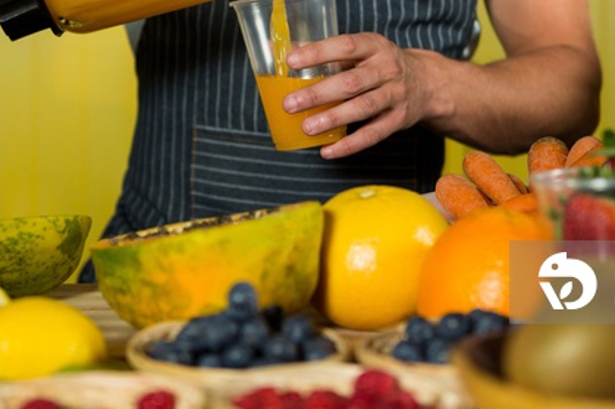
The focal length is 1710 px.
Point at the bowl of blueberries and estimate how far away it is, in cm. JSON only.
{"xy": [235, 340], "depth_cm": 107.8}
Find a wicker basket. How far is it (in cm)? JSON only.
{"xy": [213, 374], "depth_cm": 104.5}
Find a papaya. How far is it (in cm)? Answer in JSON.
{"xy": [210, 263], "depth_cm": 116.5}
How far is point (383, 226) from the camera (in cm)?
123.5
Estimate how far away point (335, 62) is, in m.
1.49
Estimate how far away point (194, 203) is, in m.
1.92
